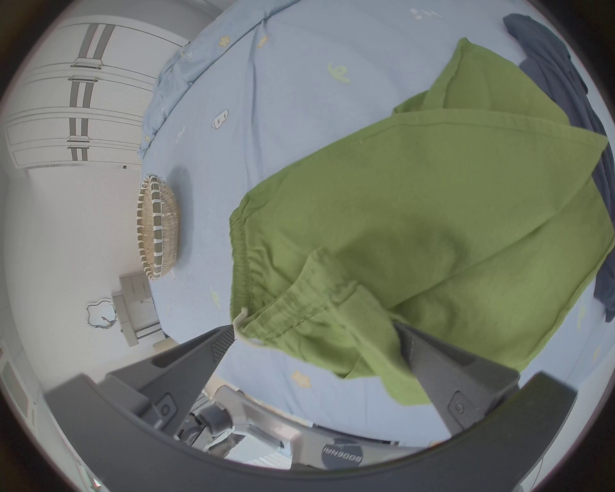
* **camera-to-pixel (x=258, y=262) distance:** 199 mm
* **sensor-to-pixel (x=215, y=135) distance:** 258 mm
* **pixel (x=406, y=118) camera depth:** 106 mm
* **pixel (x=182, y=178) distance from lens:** 332 mm
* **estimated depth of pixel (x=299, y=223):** 151 mm
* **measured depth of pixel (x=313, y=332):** 149 mm
